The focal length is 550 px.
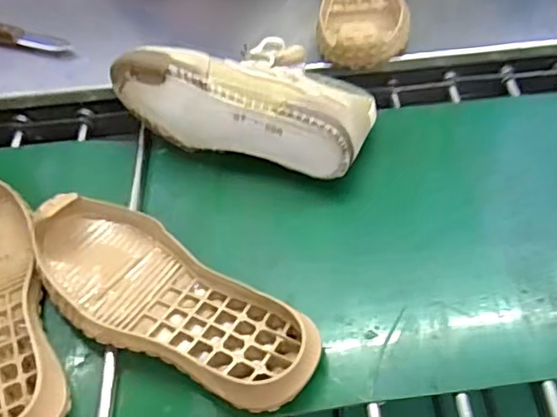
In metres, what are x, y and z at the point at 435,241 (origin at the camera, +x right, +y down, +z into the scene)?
(0.153, 0.032, 0.515)

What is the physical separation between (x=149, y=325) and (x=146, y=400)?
0.205 ft

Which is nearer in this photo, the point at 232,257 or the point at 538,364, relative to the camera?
the point at 538,364

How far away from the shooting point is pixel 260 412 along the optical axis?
16.27 inches

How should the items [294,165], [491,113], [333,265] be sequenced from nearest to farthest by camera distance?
[333,265] < [294,165] < [491,113]

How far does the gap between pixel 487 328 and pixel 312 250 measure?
0.600ft

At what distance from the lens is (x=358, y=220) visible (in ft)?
1.818

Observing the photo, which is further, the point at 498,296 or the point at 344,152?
the point at 344,152

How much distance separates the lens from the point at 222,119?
563 mm

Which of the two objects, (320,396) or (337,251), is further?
(337,251)

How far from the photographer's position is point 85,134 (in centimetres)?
68.5

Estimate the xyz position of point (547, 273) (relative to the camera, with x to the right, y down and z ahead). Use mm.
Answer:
(244, 58, 460)

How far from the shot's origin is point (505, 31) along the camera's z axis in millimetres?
679

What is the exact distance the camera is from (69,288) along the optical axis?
50.7 centimetres

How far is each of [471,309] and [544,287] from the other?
70 millimetres

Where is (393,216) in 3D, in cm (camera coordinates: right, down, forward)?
(11.8, 0.8, 54.7)

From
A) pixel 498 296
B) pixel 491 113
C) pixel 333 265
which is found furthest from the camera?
pixel 491 113

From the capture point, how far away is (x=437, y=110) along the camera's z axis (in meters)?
0.637

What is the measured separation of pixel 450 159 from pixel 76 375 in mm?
417

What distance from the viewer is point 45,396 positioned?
16.93 inches

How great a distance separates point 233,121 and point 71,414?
0.297m

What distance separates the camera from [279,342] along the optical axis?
0.439m
